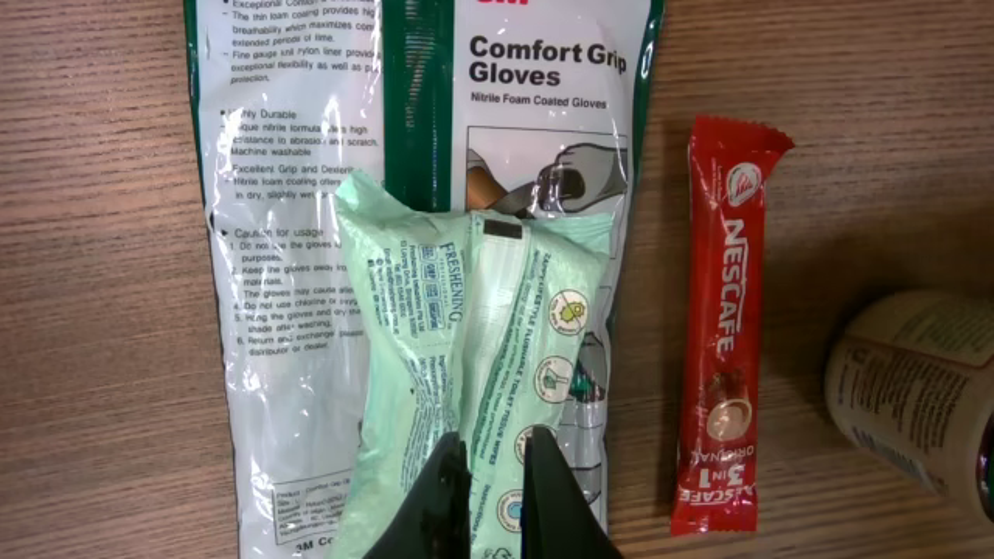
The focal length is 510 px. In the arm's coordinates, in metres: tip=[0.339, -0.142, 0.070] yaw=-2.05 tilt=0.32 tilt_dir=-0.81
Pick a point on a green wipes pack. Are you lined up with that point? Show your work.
Green wipes pack: at (465, 342)
Where the gripper would land: (478, 383)
Gap right in the picture ≈ -0.003 m
Gap up in the picture ≈ 0.012 m
Picture right, in the arm's axes = (cos(yaw), sin(yaw)) = (cos(-2.05), sin(-2.05)) = (-0.461, -0.887)
Picture up, in the arm's axes = (-sin(yaw), cos(yaw)) = (0.887, -0.461)
Move = gap right · picture right + gap up · picture up = -0.003 · (-0.461, -0.887) + 0.012 · (0.887, -0.461) = (0.012, -0.003) m
New position = tip + move = (0.339, -0.142) + (0.012, -0.003) = (0.351, -0.145) m
Length of the move = √(0.012² + (-0.003)²) = 0.012 m
Lined up (within 0.02 m)? 0.012 < 0.02, so yes
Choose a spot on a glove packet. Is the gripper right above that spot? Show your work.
Glove packet: at (295, 185)
Where the gripper would land: (478, 383)
Gap right in the picture ≈ -0.052 m
Gap up in the picture ≈ 0.052 m
Picture right, in the arm's axes = (cos(yaw), sin(yaw)) = (cos(-2.05), sin(-2.05)) = (-0.461, -0.887)
Picture up, in the arm's axes = (-sin(yaw), cos(yaw)) = (0.887, -0.461)
Move = gap right · picture right + gap up · picture up = -0.052 · (-0.461, -0.887) + 0.052 · (0.887, -0.461) = (0.070, 0.022) m
New position = tip + move = (0.339, -0.142) + (0.070, 0.022) = (0.409, -0.120) m
Length of the move = √(0.070² + 0.022²) = 0.073 m
Lined up (within 0.02 m)? 0.073 ≥ 0.02, so no
